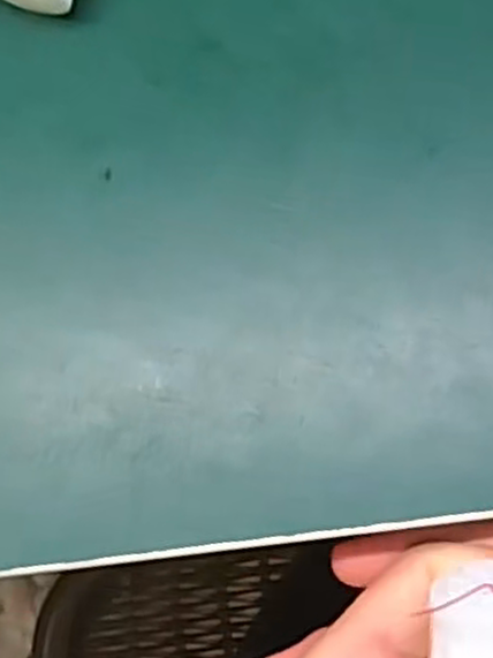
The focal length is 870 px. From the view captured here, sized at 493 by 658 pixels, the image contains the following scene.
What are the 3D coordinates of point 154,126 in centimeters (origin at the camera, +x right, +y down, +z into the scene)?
(-1.8, -4.1, 19.0)

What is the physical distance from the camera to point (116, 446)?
177 millimetres

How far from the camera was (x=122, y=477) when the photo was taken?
0.17 m

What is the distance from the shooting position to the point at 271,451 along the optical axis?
0.17 meters

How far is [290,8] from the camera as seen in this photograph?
0.630 ft

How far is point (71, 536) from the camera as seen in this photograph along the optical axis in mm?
175

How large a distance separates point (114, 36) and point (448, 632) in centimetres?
13.9

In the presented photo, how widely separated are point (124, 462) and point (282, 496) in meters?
0.03

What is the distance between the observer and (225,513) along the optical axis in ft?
0.56

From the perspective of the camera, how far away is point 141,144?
0.19 m

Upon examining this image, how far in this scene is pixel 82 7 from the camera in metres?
0.20

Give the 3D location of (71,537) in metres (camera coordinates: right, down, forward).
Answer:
(-0.034, 0.042, 0.175)

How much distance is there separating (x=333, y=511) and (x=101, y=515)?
46 mm

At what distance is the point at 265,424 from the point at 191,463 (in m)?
0.02

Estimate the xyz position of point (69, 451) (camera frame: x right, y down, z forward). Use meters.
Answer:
(-0.035, 0.025, 0.179)

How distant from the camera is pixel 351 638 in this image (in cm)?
16.1
